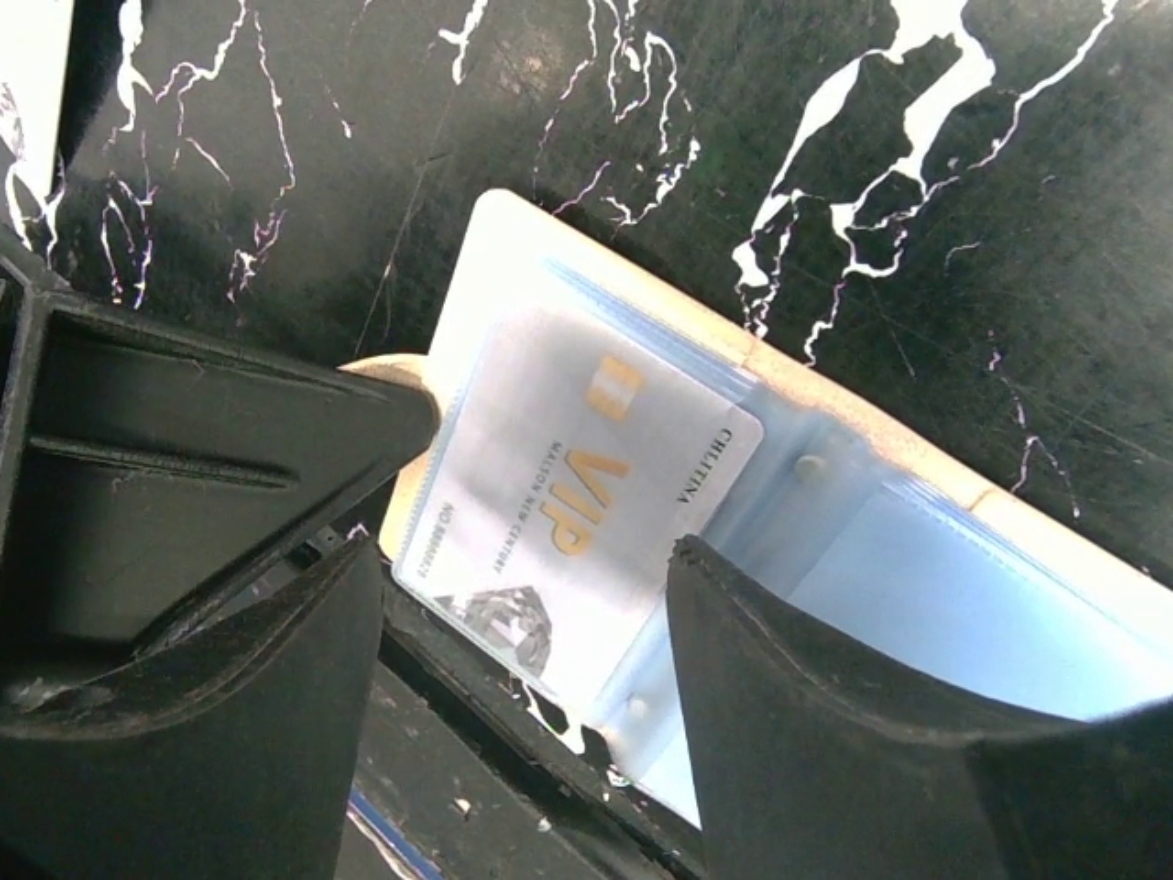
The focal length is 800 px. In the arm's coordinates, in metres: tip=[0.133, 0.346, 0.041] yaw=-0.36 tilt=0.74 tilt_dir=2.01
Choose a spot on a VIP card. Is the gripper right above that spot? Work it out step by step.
VIP card: pixel (580, 495)
Where the gripper would land: (573, 511)
Offset right in the picture ≈ 0.002 m
Offset up in the picture ≈ 0.004 m
Picture right, in the arm's axes = (cos(yaw), sin(yaw)) = (cos(-0.36), sin(-0.36)) = (0.936, -0.352)
Picture up, in the arm's axes = (-sin(yaw), cos(yaw)) = (0.352, 0.936)
Move = offset right × picture right + offset up × picture up = 0.002 × (0.936, -0.352) + 0.004 × (0.352, 0.936) = (0.003, 0.003) m
Goal = tip + move = (0.133, 0.346) + (0.003, 0.003) = (0.136, 0.349) m
Distance to move = √(0.003² + 0.003²) = 0.004 m
Lined up (within 0.02 m)? 0.004 < 0.02, so yes
